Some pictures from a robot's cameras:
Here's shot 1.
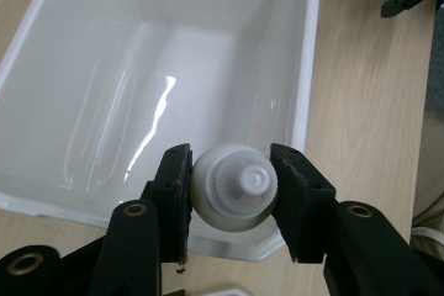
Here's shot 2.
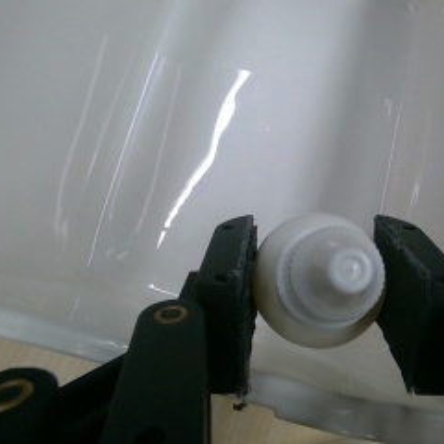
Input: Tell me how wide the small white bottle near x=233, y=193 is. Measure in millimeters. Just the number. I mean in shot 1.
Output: 28
